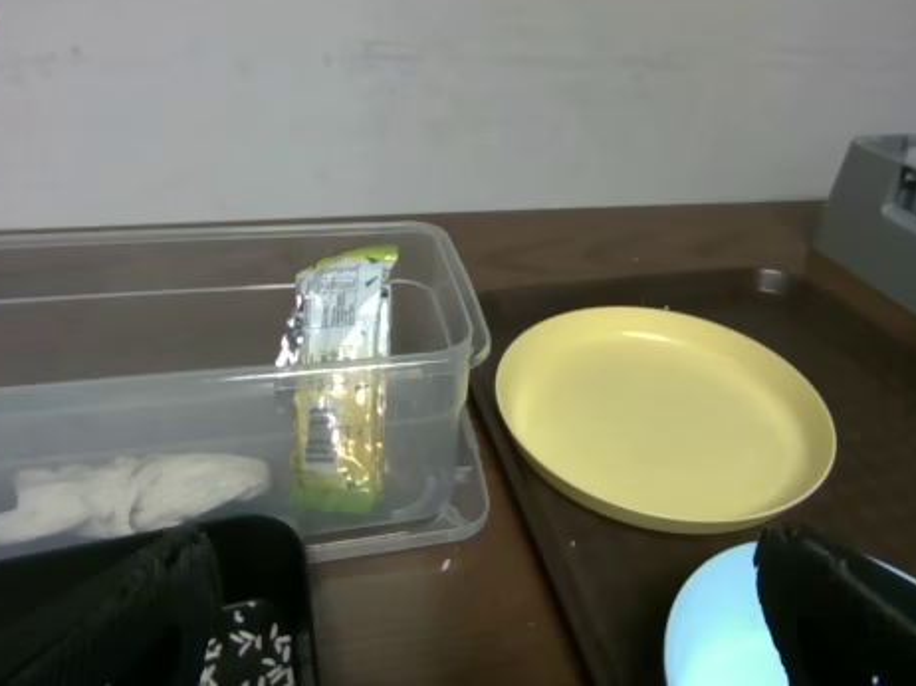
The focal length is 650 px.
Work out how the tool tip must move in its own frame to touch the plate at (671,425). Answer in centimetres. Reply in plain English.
Move the gripper 10.6 centimetres to the right, 13.6 centimetres down and 23.3 centimetres forward.

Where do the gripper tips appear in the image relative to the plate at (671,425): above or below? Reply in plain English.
The gripper tips appear below the plate at (671,425) in the image.

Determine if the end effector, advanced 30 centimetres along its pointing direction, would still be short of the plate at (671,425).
nope

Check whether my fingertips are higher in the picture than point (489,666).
Yep.

